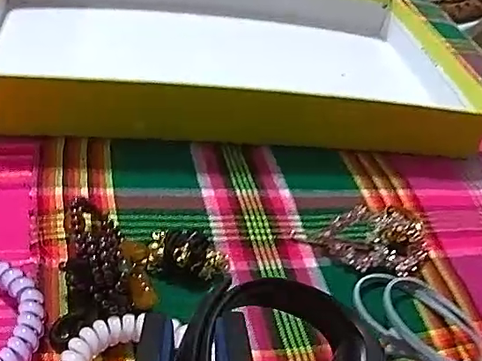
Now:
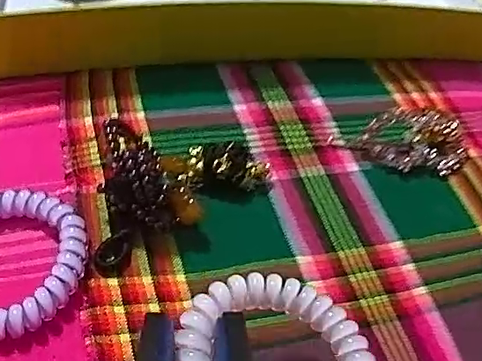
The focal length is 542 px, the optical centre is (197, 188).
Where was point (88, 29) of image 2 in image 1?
[68, 95]
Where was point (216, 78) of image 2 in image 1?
[188, 160]
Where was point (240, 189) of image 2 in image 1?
[197, 278]
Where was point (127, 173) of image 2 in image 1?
[87, 257]
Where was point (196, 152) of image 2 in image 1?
[158, 237]
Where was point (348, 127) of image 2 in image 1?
[312, 221]
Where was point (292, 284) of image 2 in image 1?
out of view
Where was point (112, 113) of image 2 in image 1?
[82, 187]
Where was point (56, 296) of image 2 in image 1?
out of view
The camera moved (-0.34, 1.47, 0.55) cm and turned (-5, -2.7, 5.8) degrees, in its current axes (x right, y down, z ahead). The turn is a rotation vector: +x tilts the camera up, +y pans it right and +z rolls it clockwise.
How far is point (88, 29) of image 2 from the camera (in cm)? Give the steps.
Same point in image 1: (68, 95)
Lens distortion: too large to triangulate
Depth ≈ 21.8 cm
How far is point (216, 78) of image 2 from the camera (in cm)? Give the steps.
Same point in image 1: (188, 160)
Lens distortion: small
With the camera's turn undone = (188, 160) rotated by (5, 2.7, -5.8) degrees = (208, 112)
Shift in y = 112 - 78 = 34 px
Pixels from centre = 112 - 188 = -76 px
Depth = (focal length × move down - pixels from centre × move ahead) / shift = (542 × 1.47 - (-76) × 0.55) / 34 = (796.74 - (-41.8)) / 34 = 838.54 / 34 = 24.7 cm
